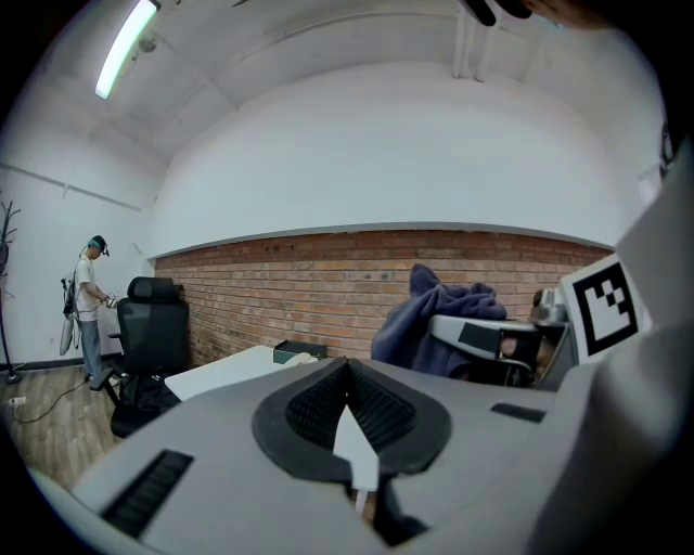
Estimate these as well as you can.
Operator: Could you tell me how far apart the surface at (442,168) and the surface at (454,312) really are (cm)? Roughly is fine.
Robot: 82
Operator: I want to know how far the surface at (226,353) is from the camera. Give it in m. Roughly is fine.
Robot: 1.05
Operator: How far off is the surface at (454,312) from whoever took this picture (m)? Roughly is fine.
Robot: 0.14
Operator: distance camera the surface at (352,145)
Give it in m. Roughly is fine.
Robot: 0.75
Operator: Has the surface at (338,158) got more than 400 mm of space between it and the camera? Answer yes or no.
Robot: yes
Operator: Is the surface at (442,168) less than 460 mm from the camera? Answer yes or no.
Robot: no
